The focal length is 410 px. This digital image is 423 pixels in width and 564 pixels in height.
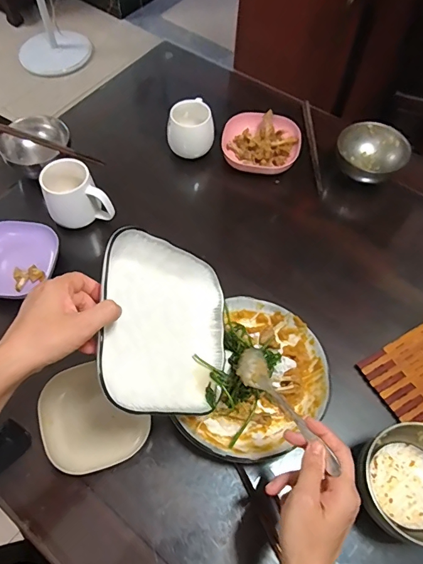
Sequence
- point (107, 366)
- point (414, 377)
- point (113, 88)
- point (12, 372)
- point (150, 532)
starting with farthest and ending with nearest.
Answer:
point (113, 88)
point (414, 377)
point (150, 532)
point (107, 366)
point (12, 372)

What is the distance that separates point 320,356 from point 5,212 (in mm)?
626

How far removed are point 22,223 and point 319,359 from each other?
0.533 metres

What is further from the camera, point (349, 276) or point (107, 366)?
point (349, 276)

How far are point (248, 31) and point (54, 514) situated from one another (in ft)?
5.392

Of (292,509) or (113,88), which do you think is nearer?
(292,509)

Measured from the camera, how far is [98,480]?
0.534 meters

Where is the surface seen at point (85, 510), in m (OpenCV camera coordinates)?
(-0.248, 0.451, 0.767)

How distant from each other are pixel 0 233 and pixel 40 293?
386 mm

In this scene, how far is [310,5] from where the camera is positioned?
1.435 m

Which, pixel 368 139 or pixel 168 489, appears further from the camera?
pixel 368 139

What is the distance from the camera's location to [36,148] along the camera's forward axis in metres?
0.798

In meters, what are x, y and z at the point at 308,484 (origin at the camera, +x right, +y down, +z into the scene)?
(0.088, 0.184, 0.370)

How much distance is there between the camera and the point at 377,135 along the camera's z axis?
82.2 cm

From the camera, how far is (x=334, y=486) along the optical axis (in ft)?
1.214

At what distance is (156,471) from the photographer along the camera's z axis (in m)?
0.539

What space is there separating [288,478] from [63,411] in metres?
0.323

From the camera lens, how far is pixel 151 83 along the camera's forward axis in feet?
3.340

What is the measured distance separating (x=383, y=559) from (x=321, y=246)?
47.3 cm

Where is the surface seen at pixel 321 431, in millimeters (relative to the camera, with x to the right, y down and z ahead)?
(108, 148, 405)

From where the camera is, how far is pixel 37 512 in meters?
0.643

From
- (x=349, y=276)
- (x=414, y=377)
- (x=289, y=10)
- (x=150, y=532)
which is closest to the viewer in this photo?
(x=150, y=532)

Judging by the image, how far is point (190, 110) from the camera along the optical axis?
0.808 m
